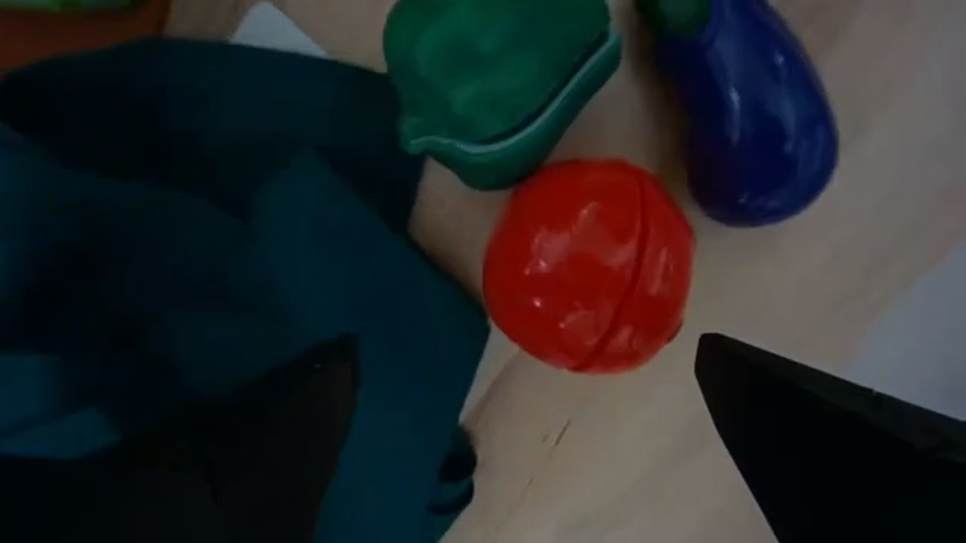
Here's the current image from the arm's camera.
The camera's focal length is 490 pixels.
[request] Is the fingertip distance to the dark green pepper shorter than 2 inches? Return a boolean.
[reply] False
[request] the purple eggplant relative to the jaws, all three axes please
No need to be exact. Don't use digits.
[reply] Two inches right / two inches up / one inch forward.
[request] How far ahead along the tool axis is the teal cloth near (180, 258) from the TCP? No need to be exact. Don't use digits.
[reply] One inch.
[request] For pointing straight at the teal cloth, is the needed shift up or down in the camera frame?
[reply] Up.
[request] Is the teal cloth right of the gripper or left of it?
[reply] Left.
